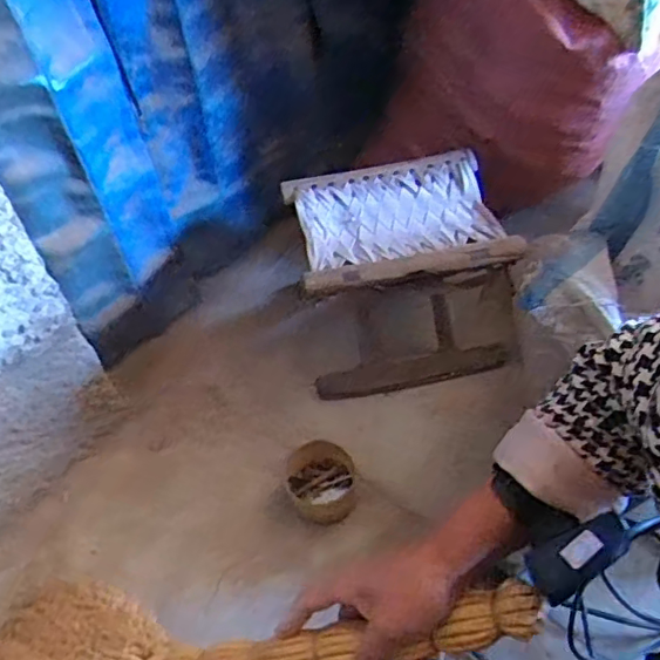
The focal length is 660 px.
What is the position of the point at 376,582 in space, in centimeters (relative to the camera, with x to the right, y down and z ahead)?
(3.3, 17.8, 46.3)

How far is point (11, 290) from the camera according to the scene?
2.253 feet

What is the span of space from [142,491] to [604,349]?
71.3 centimetres

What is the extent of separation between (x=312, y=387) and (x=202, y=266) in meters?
0.25

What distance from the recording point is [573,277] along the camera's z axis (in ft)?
1.78

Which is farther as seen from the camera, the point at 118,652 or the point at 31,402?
the point at 31,402

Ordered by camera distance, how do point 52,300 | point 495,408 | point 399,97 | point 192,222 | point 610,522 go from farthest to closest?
1. point 399,97
2. point 192,222
3. point 495,408
4. point 52,300
5. point 610,522

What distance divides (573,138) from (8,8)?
675 mm

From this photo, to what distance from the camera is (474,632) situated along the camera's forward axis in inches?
17.39

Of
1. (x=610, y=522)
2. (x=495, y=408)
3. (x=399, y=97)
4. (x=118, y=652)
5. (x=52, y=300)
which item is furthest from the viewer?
(x=399, y=97)

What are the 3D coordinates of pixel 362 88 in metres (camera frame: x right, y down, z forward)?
(0.052, -0.382, 1.046)

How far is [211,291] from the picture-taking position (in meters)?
1.03

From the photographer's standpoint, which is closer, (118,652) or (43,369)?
(118,652)

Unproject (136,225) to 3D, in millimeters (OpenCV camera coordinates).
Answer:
(-255, -138, 873)

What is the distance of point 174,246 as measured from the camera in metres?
0.95

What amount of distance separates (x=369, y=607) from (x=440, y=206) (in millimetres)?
524

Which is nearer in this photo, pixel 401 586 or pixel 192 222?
pixel 401 586

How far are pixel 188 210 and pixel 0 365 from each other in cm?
33.9

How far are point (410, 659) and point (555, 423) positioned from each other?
0.19 metres

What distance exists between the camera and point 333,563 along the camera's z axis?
79.2cm

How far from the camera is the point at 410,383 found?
917mm

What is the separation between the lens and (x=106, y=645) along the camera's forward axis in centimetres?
60.1

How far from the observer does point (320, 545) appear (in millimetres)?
800
